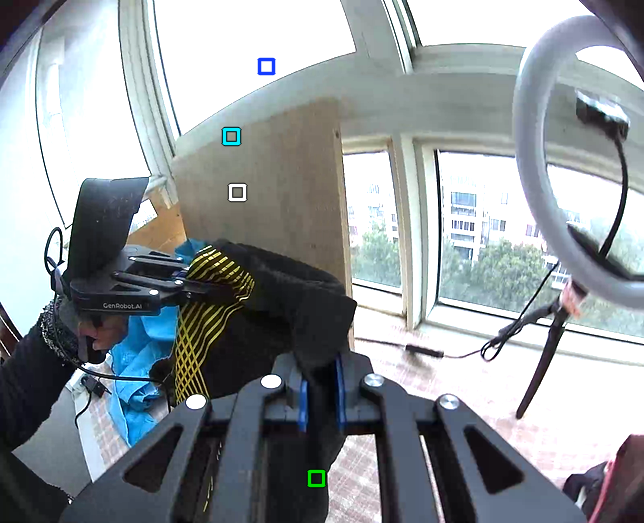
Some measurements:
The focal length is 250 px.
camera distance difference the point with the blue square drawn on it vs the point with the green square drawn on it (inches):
8.5
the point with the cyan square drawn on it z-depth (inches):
15.3
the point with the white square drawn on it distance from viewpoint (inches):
17.0
